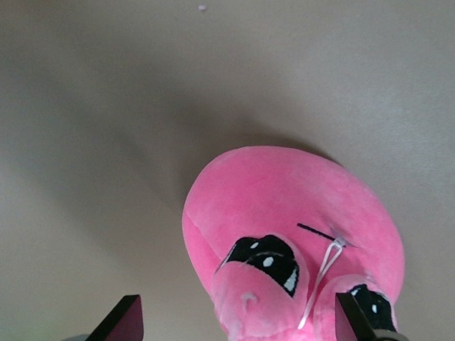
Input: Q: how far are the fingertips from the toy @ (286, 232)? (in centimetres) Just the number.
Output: 4.6
